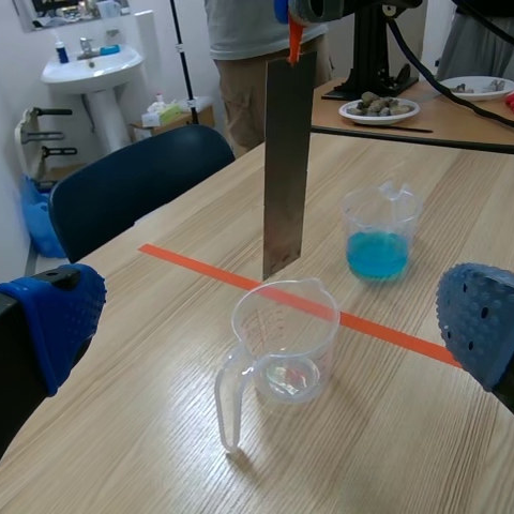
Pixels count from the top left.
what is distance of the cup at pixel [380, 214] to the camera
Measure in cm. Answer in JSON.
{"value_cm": 55}
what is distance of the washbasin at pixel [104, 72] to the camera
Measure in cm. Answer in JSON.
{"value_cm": 234}
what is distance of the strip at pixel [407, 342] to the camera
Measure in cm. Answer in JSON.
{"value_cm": 43}
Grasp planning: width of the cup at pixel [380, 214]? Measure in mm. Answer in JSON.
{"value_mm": 79}
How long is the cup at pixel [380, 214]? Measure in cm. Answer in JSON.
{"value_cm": 12}
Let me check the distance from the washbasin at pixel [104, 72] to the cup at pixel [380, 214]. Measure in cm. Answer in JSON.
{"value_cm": 227}
